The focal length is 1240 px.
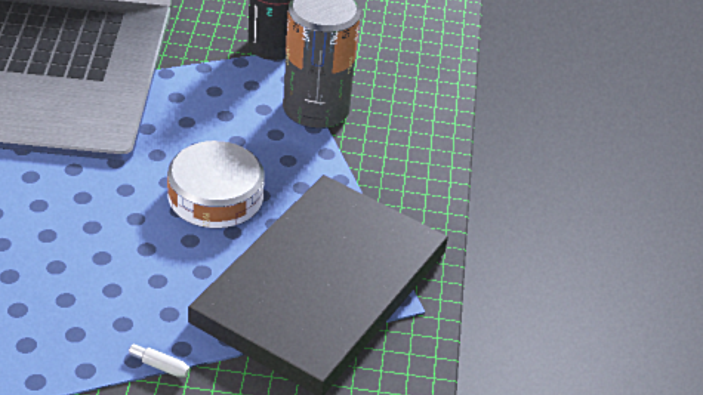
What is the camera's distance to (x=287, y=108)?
3.945ft

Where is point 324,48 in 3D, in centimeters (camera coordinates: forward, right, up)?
(113.4, -2.4, 13.6)

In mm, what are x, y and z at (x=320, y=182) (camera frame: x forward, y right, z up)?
(1118, -28, 13)

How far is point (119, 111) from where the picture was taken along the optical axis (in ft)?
3.870

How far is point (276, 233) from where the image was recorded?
42.01 inches

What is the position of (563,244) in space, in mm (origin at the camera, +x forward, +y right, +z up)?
(2159, 370, -83)

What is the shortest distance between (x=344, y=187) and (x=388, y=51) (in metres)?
0.246

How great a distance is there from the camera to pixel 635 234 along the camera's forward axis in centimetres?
219.4

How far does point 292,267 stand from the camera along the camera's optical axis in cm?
104.0

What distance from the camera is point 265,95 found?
4.052ft

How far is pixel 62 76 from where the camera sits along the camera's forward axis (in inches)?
47.59

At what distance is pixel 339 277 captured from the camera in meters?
1.036

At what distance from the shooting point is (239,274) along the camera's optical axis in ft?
3.375
